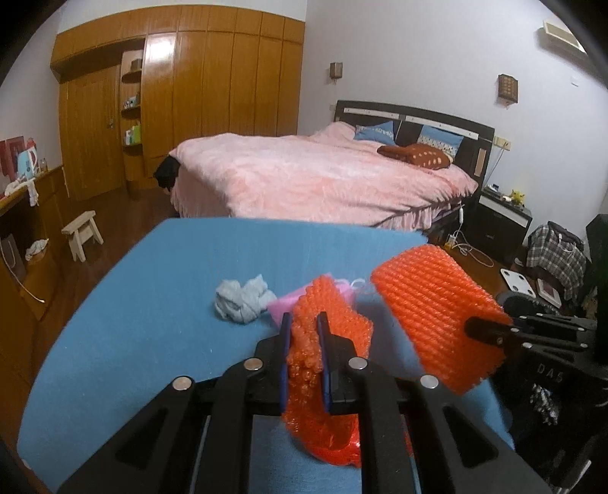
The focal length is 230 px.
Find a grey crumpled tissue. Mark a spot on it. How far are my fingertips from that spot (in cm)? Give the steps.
Where the fingertips would meet: pixel (303, 319), depth ≈ 13.1 cm
Grey crumpled tissue: pixel (243, 300), depth ≈ 24.0 cm
Ahead = object depth - fingertip depth = 24.0 - 13.1 = 10.9 cm
Right of the fingertips ≈ -6.4 cm
Down from the fingertips ≈ 1.0 cm
Straight-line distance = √(ahead² + right² + down²) = √(10.9² + (-6.4)² + 1.0²) = 12.7 cm
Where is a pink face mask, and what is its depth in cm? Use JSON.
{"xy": [281, 304], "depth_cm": 23.2}
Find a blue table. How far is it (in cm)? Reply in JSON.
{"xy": [152, 304], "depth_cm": 26.1}
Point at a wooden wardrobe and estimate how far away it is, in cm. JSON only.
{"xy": [209, 95], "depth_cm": 219.8}
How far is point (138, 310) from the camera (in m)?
0.249
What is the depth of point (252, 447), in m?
0.141
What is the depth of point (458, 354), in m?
0.144
